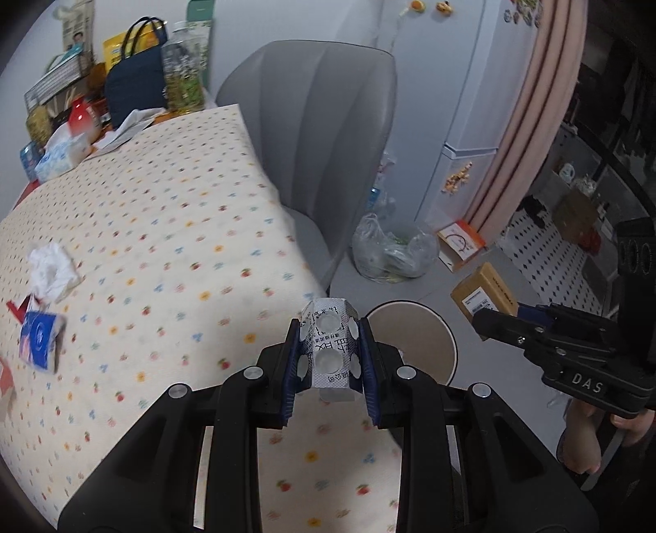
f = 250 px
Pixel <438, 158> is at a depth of 85.4 centimetres.
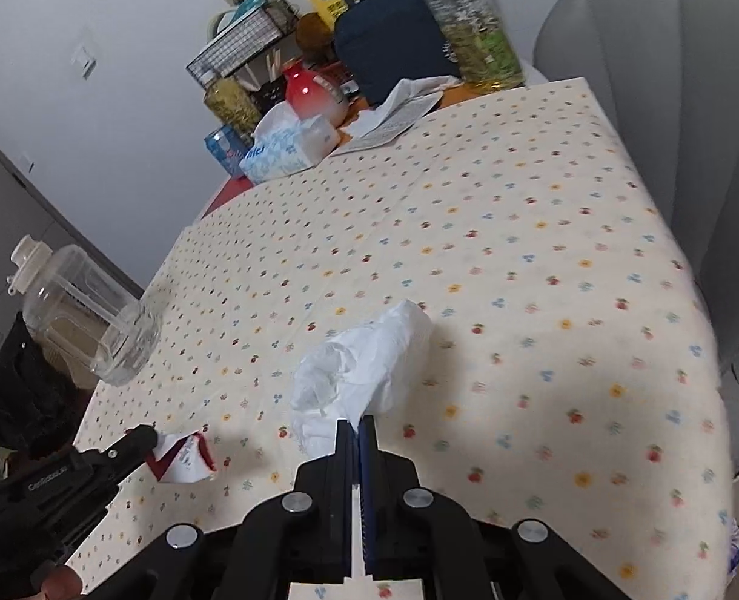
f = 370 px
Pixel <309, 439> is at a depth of 13.3 centimetres.
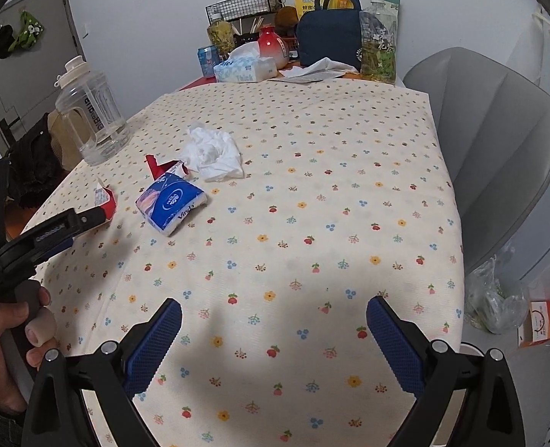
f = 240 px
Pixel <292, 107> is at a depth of 35.7 centimetres.
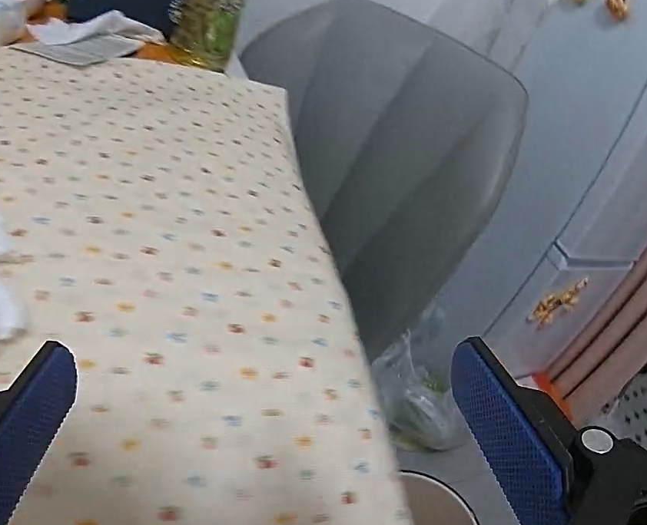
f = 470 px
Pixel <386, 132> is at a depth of 69.8 centimetres.
